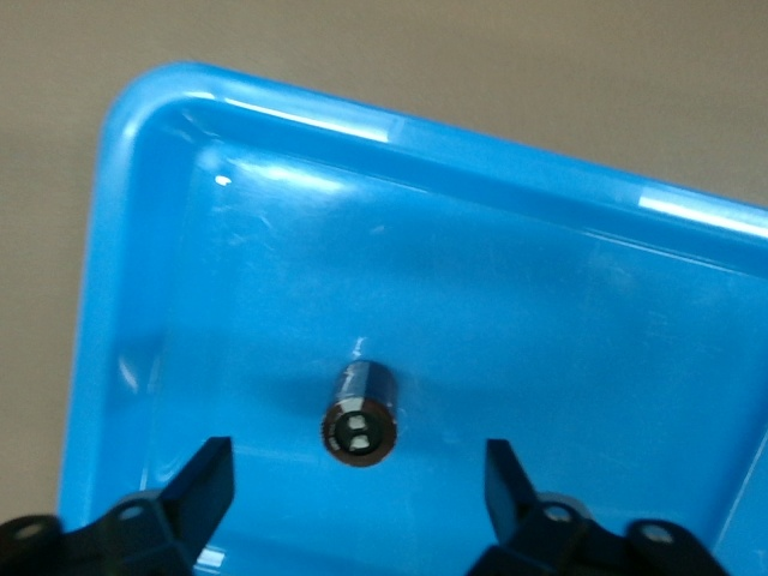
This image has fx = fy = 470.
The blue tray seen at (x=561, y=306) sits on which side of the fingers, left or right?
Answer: Right
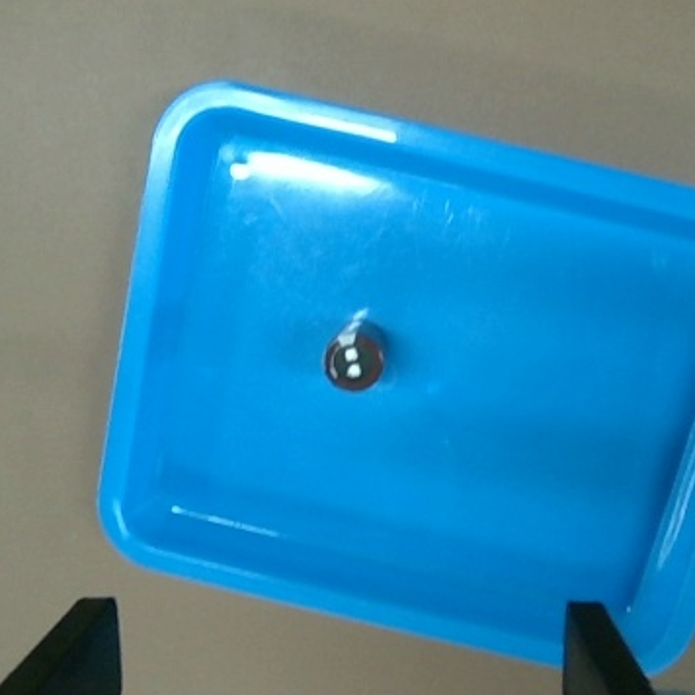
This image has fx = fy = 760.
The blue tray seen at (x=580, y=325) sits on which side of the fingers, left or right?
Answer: Right
